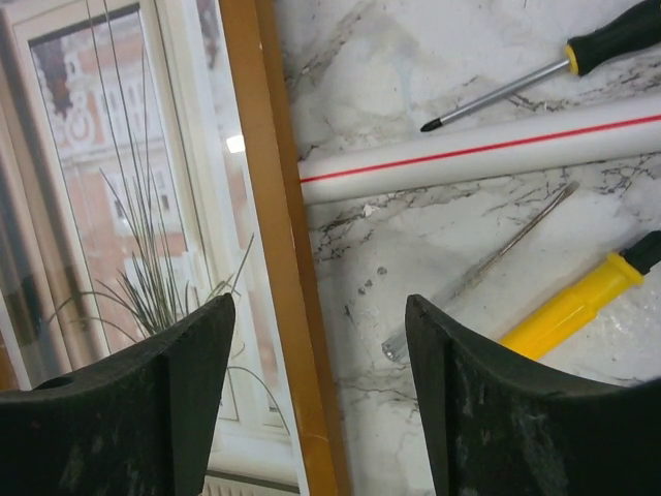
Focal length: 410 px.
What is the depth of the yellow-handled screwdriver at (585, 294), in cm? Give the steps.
Actual span ≈ 1.6 cm
Edges: (577, 283), (598, 311)
Span in pixels = √((598 − 577)² + (311 − 283)²) = 35 px
Distance from the camera = focal length × actual span ÷ span in pixels = 410 × 1.6 ÷ 35 = 18.7 cm
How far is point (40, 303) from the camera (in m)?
0.330
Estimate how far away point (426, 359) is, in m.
0.115
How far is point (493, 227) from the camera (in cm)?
21.8
